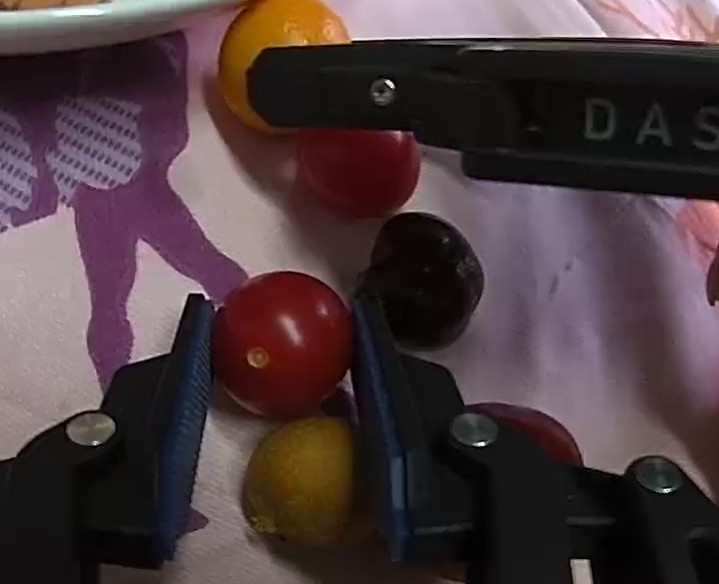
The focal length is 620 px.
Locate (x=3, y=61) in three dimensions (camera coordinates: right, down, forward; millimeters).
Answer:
(-100, -62, 143)

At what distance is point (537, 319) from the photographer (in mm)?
166

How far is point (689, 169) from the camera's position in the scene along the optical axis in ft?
0.236

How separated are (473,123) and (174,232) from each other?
0.084m

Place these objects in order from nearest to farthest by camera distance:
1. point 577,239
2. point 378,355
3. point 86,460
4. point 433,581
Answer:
point 86,460 → point 378,355 → point 433,581 → point 577,239

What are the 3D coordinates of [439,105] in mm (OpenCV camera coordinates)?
(13, -29, 94)

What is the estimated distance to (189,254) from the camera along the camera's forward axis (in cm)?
14.2

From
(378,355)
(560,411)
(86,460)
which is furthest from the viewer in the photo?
(560,411)

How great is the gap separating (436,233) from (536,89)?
0.214 ft

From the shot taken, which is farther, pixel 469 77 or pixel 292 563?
pixel 292 563

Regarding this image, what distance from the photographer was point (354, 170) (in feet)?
0.468

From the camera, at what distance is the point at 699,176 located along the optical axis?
0.072 m

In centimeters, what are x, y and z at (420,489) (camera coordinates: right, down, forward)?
(0.8, 2.6, 7.9)

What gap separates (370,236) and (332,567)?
0.272 feet

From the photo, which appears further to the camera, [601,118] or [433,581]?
[433,581]

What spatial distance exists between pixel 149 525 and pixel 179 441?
0.018 meters

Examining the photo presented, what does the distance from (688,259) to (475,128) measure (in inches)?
5.60

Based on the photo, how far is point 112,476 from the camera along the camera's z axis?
75mm

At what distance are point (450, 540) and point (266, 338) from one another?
5.4 centimetres

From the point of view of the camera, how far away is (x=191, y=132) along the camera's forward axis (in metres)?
0.155

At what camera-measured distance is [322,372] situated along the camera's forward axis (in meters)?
0.117

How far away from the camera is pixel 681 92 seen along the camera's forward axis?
0.223 ft

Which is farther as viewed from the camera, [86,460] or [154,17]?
[154,17]
